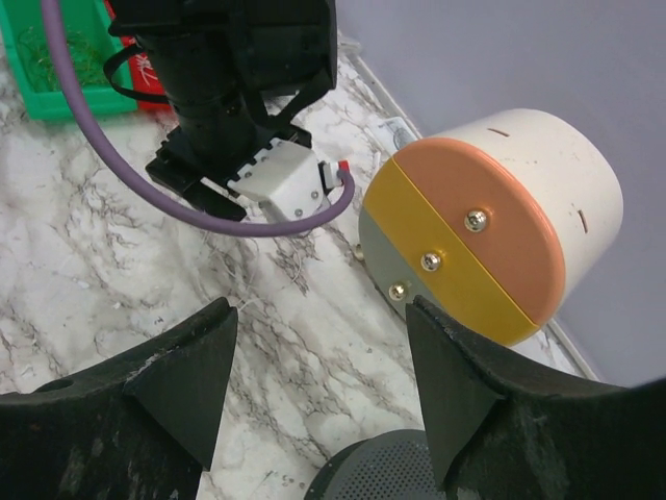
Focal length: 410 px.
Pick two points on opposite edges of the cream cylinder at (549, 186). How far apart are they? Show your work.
Physical span ≈ 18.5 cm
Opposite edges: (496, 114), (601, 255)
Apparent span = √((601 − 496)² + (255 − 114)²) = 176 px
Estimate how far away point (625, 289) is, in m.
0.543
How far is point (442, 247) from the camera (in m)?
0.418
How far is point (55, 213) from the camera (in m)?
0.457
